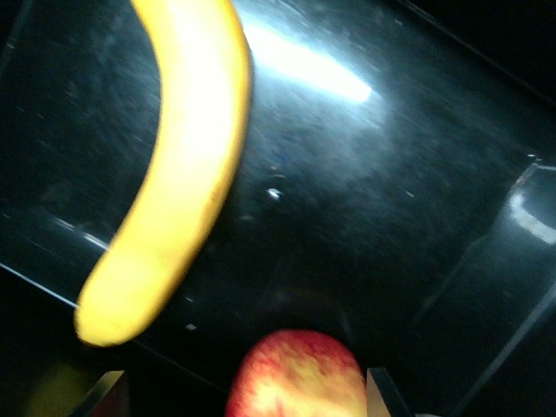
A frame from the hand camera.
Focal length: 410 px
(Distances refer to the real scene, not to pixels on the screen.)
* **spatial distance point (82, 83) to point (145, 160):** 0.048 m
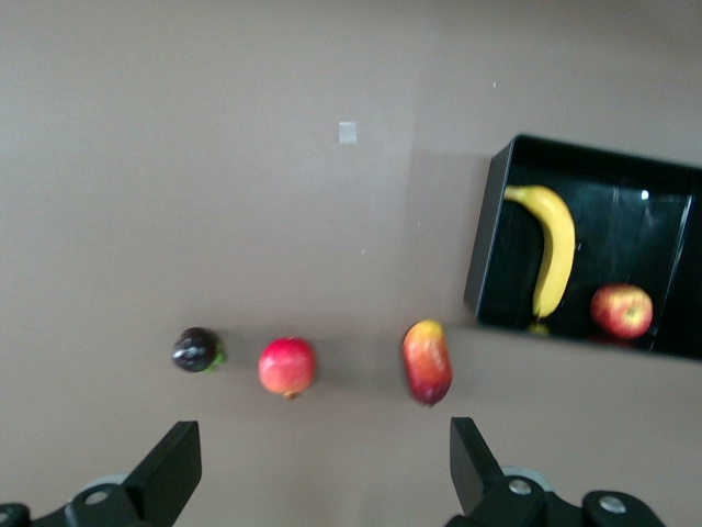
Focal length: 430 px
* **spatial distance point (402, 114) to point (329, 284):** 0.261 m
